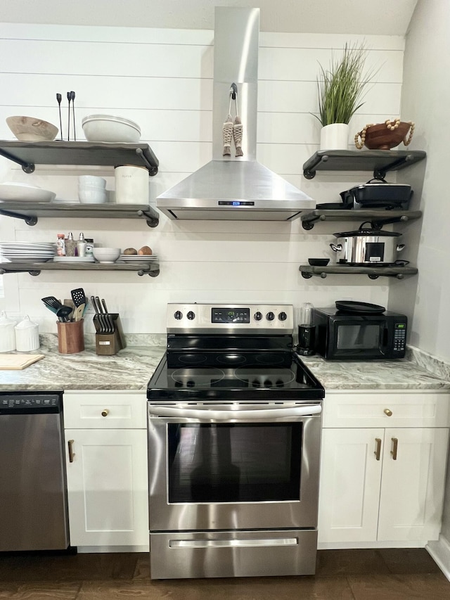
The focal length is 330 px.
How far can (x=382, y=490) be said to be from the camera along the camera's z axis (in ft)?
5.32

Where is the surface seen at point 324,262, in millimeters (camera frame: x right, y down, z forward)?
(598, -228, 1982)

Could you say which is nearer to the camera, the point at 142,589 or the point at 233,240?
the point at 142,589

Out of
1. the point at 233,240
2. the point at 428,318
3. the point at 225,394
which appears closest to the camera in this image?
the point at 225,394

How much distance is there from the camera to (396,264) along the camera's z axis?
1891mm

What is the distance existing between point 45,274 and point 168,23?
171cm

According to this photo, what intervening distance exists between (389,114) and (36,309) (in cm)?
259

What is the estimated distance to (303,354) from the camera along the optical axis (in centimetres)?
196

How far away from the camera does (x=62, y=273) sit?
2.14m

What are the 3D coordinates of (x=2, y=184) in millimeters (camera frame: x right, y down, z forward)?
(-1177, -610, 1743)

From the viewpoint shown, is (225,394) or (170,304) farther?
(170,304)

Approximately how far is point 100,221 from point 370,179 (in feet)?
5.74

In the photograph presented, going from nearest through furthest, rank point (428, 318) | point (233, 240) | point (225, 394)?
1. point (225, 394)
2. point (428, 318)
3. point (233, 240)

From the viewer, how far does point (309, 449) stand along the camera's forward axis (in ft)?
4.94

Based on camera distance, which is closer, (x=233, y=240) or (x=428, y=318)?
(x=428, y=318)

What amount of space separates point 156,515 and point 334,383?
1.02 meters

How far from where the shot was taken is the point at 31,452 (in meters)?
1.53

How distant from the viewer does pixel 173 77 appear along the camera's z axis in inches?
79.8

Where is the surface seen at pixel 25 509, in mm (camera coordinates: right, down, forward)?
(-941, 990, 1557)

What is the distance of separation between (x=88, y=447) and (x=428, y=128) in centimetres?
241

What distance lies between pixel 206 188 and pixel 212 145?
378 millimetres

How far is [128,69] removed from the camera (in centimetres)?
201

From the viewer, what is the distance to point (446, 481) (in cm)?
163
